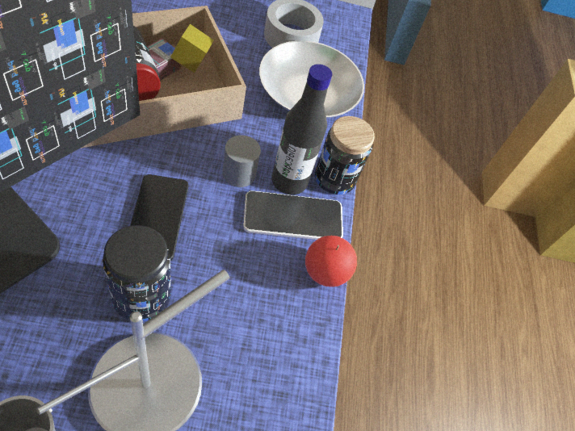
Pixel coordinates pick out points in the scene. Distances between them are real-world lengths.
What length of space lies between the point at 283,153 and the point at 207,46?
0.256m

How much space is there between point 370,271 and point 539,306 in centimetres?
59.0

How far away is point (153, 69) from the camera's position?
34.75 inches

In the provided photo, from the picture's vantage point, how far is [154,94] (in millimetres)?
900

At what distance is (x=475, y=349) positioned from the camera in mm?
1721

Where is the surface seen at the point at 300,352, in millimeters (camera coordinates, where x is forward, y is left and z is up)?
(747, -18, -184)

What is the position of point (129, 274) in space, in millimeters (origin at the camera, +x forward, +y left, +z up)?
(631, 178, -66)

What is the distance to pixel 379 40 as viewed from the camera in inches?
96.83

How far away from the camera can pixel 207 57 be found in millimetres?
1017

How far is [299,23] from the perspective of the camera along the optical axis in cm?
110.8

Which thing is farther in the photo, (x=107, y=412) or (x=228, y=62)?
(x=228, y=62)

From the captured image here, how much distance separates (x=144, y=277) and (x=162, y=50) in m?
0.479

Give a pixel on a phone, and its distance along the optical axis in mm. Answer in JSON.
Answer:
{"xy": [161, 207], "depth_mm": 824}

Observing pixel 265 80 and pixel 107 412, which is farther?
pixel 265 80

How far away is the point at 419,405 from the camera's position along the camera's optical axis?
1594mm

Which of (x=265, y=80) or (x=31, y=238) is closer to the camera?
(x=31, y=238)

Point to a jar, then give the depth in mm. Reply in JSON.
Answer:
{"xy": [137, 271], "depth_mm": 634}

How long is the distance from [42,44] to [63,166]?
0.876 feet

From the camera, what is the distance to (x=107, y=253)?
0.640 m
